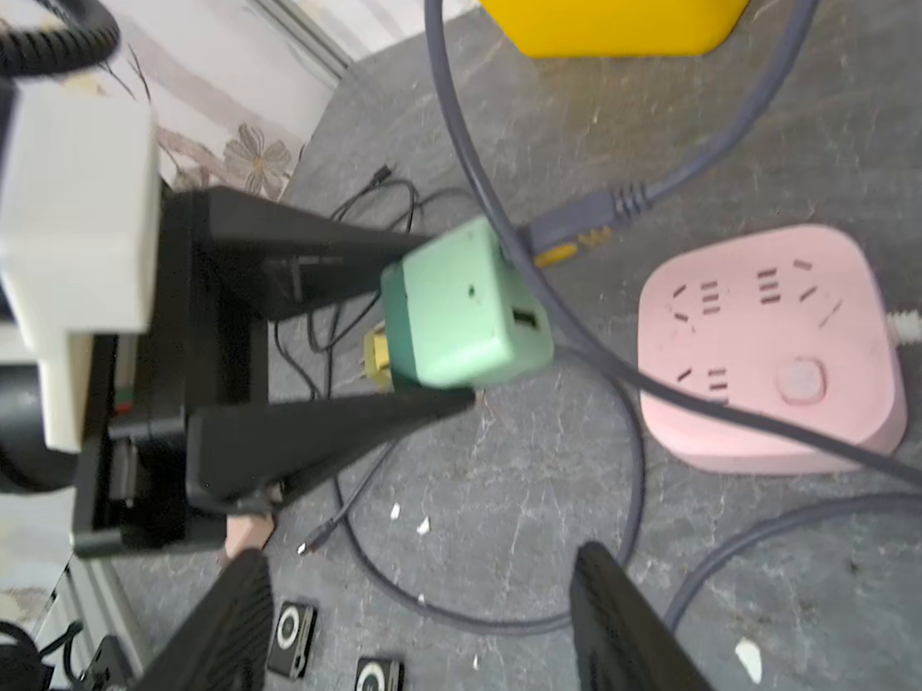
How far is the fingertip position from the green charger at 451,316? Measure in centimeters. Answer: The gap is 6.6 centimeters.
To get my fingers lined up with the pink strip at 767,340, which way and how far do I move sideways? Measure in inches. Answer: Probably 5.9 inches to the right.
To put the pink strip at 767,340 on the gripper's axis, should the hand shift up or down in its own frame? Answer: The gripper should go down.
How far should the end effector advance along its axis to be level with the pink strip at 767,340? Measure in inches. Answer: 5.5 inches.
